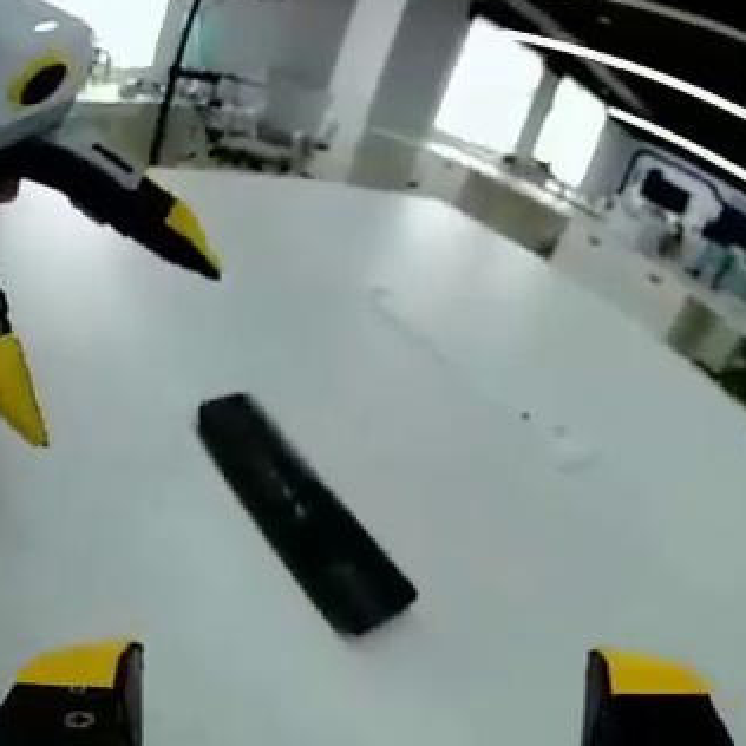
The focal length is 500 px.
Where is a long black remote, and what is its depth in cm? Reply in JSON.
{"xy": [343, 570], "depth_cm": 20.7}
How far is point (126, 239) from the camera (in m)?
0.43
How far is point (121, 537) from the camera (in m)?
0.20
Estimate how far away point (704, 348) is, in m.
2.71
